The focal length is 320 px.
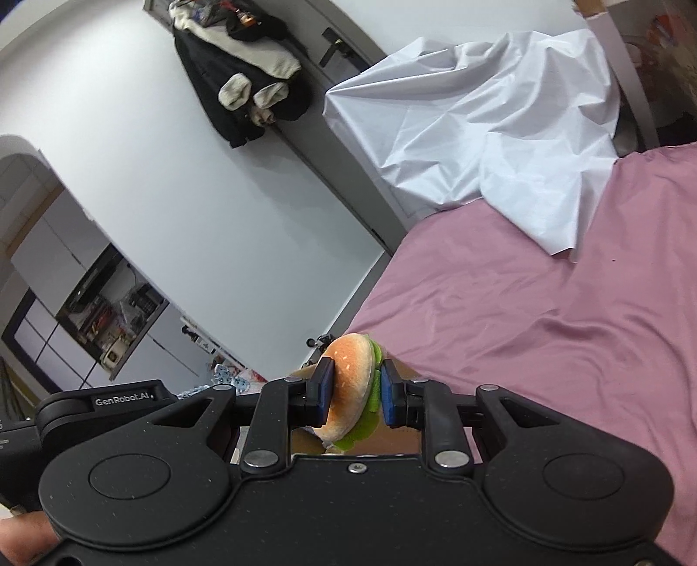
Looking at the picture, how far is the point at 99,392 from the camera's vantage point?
116mm

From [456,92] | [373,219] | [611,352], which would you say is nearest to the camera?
[611,352]

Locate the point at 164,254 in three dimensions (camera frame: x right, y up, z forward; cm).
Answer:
(-78.1, 13.5, 113.5)

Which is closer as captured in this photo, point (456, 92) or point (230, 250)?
point (456, 92)

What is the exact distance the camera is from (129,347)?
193.6 cm

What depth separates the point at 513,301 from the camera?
318mm

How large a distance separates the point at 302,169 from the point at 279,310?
0.686 meters

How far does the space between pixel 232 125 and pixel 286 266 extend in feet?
2.198

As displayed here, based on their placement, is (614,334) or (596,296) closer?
(614,334)

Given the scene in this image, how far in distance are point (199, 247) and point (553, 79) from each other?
1.297 m

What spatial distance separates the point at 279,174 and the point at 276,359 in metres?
0.849

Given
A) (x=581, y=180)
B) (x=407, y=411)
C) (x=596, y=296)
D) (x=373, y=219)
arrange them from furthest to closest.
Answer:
1. (x=373, y=219)
2. (x=581, y=180)
3. (x=596, y=296)
4. (x=407, y=411)

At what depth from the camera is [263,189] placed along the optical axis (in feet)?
4.531

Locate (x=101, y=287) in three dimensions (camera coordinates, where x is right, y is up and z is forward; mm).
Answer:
(-2137, 4, 2077)

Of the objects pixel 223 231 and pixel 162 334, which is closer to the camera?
pixel 223 231

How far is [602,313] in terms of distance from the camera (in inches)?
8.64

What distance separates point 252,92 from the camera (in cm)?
95.9

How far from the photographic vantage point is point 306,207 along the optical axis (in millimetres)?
1496

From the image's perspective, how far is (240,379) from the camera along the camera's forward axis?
4.376 feet

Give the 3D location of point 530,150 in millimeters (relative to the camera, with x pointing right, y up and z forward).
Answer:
(290, 230, 454)

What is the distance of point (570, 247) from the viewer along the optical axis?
10.82 inches

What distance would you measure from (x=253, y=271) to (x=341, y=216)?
1.749ft

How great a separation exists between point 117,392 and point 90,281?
2.645 metres
